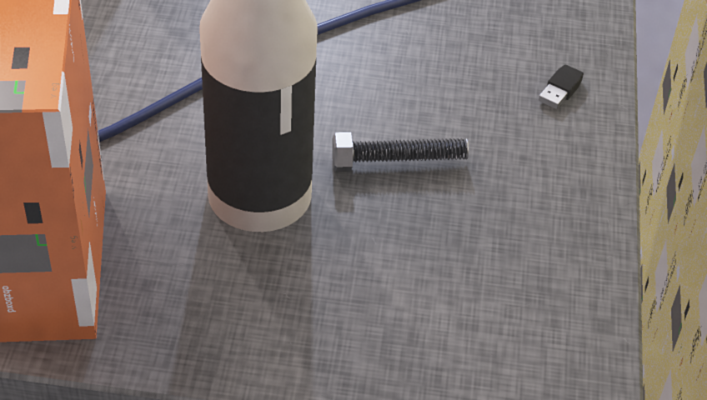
1. how far away is the bolt seen at (393, 150) from the USB stick seen at (561, 86)
about 11.5 cm
2. So how far away from us is the bolt seen at (393, 150) in this picture?
about 71.1 cm
3. Point (478, 192) is further than point (294, 35) by how much?
about 10.8 cm
4. Does the camera see point (97, 179) at a greater distance than point (416, 81)?
no
5. how about the USB stick seen at (561, 86), is it farther than 40 cm from the camera
yes
6. Which one is less deep in the scene, point (338, 199) or point (15, 8)?
point (15, 8)
